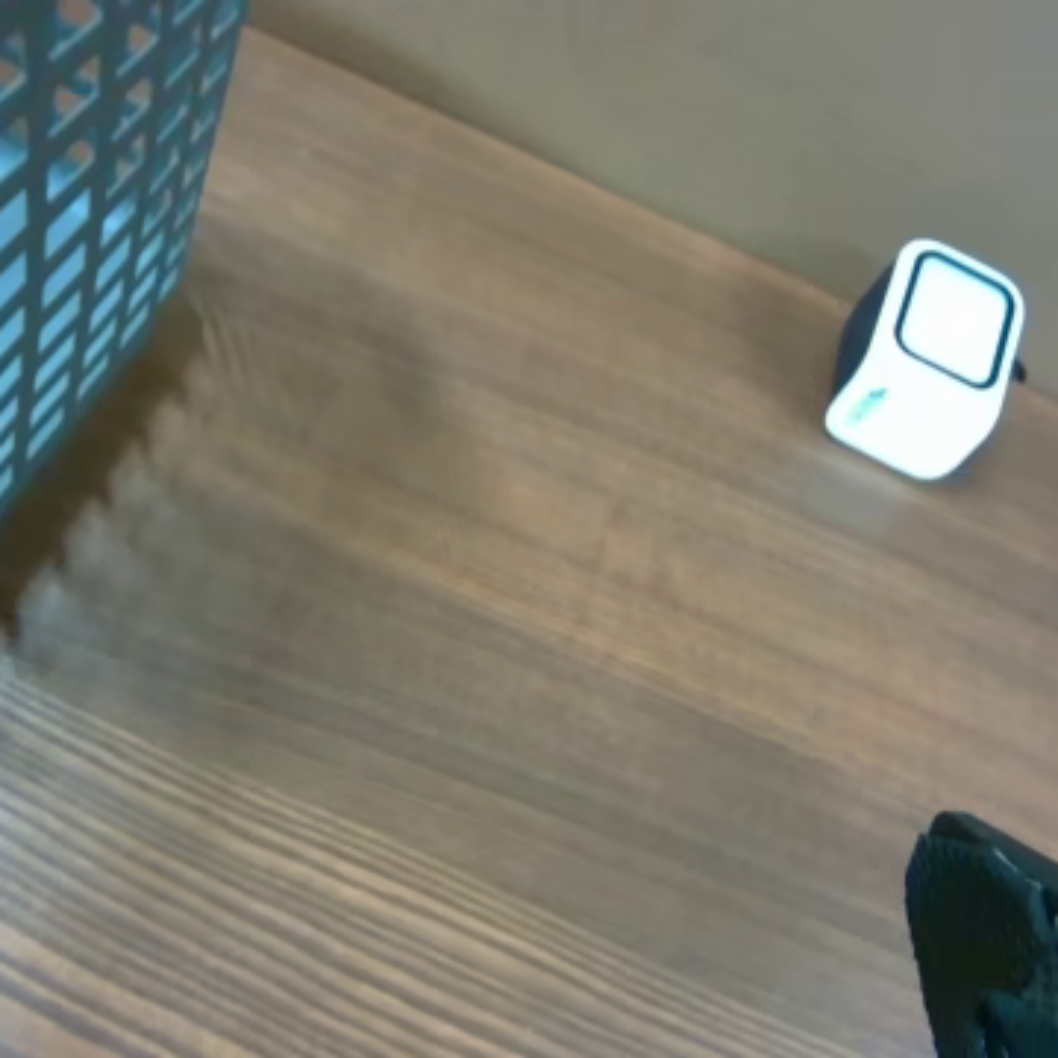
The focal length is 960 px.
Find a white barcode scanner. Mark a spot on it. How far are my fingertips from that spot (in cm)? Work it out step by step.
Where the fingertips would meet: pixel (431, 868), depth ≈ 9.5 cm
White barcode scanner: pixel (938, 321), depth ≈ 58.1 cm
Forward = object depth - fingertip depth = 58.1 - 9.5 = 48.6 cm
Right of the fingertips ≈ 30.6 cm
Down from the fingertips ≈ -16.2 cm
Distance = sqrt(forward^2 + right^2 + down^2) = sqrt(48.6^2 + 30.6^2 + (-16.2)^2) = 59.7 cm
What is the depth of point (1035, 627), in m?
0.566
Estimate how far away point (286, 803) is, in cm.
38.4
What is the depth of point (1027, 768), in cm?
50.4
